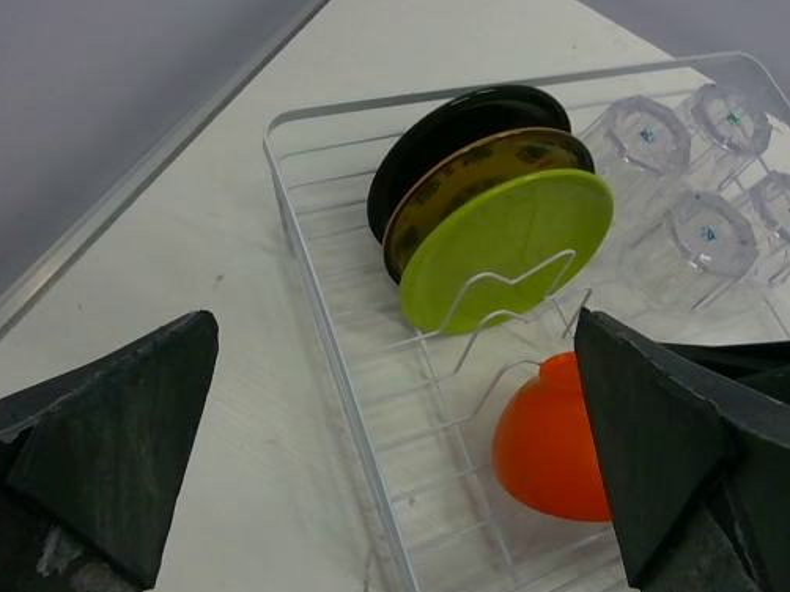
**Question:** Select the object farther from the gripper's fingertips: the orange bowl at (545, 462) or the black plate at (485, 112).
**Answer:** the black plate

**Question:** Please indicate whether the robot's gripper is to the left or right of the lime-green plate at (534, 218) in the image.
**Answer:** left

**Question:** is the yellow plate at (502, 156) farther than 10 cm from the gripper fingertips, measured straight-line?
**Answer:** yes

**Question:** in the photo, does the lime-green plate at (534, 218) have to go down or up to get to the black plate at (485, 112)?
**Answer:** up

